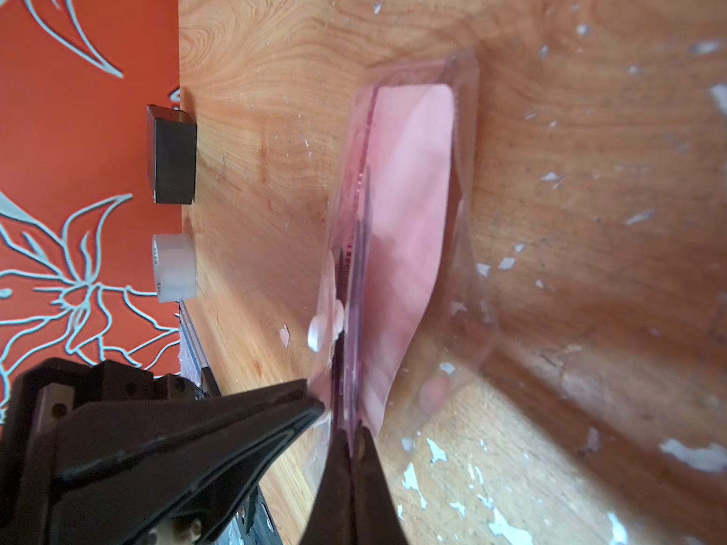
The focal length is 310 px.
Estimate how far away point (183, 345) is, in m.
0.580
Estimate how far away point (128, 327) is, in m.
0.572
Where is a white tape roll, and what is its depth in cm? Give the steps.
Location: (174, 268)
Edges: (173, 234), (177, 301)
Apparent size = sqrt((177 - 173)**2 + (301 - 234)**2) = 67 px
Real size ~ 9.2 cm
Depth = focal length * real size / apparent size = 310 * 9.2 / 67 = 42.6 cm
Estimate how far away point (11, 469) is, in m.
0.090
